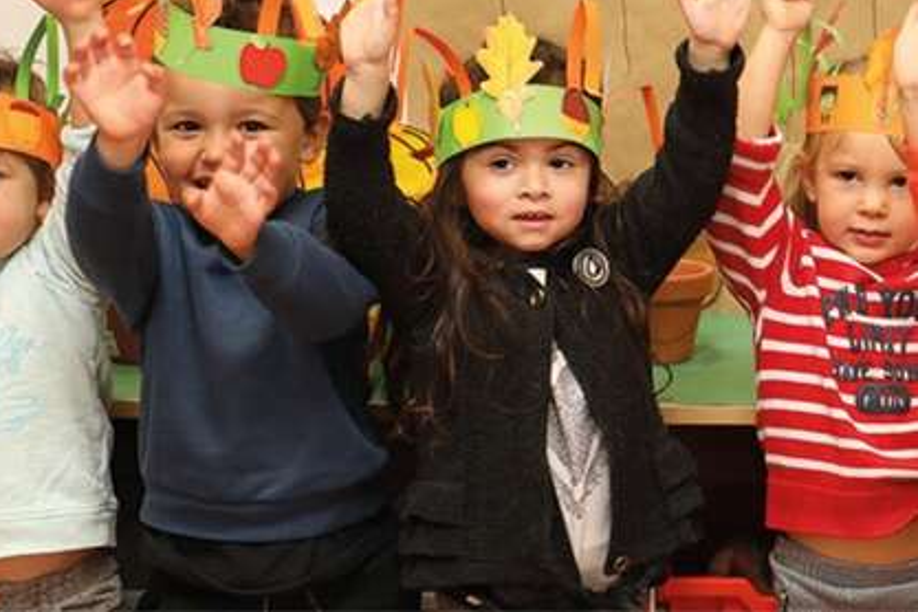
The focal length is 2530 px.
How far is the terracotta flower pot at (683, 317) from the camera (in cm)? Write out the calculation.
Edge pixels: (696, 259), (658, 364)
Actual size ≈ 11.5 cm
Size in pixels = √((696 - 658)² + (364 - 259)²) = 112 px
Distance from the camera = focal length · actual size / size in pixels = 2530 · 11.5 / 112 = 259.8 cm
